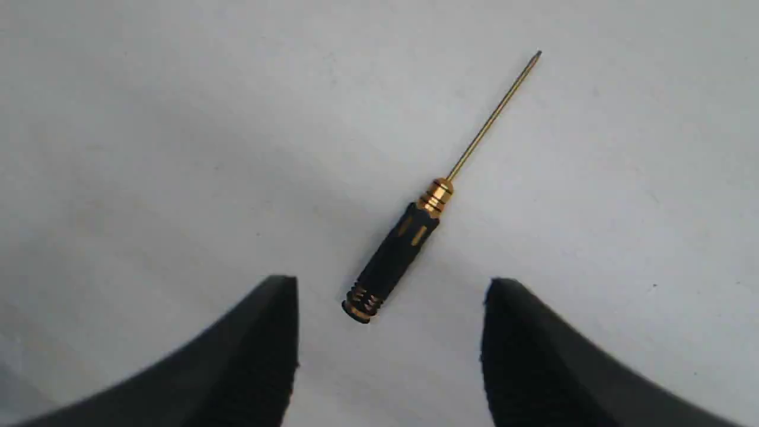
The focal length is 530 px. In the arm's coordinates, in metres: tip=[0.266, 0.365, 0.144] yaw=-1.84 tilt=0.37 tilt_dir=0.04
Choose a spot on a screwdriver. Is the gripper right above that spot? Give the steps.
Screwdriver: at (397, 255)
Going straight down, the gripper lands at: (418, 245)
Gap right in the picture ≈ -0.011 m
Gap up in the picture ≈ -0.005 m
Picture right, in the arm's axes = (cos(yaw), sin(yaw)) = (cos(-1.84), sin(-1.84)) = (-0.266, -0.964)
Picture up, in the arm's axes = (-sin(yaw), cos(yaw)) = (0.964, -0.266)
Move = gap right * picture right + gap up * picture up = -0.011 * (-0.266, -0.964) + (-0.005) * (0.964, -0.266) = (-0.002, 0.012) m
New position = tip + move = (0.266, 0.365) + (-0.002, 0.012) = (0.264, 0.377) m
Distance to move = sqrt((-0.002)^2 + 0.012^2) = 0.012 m
Lined up (within 0.02 m)? 0.012 < 0.02, so yes
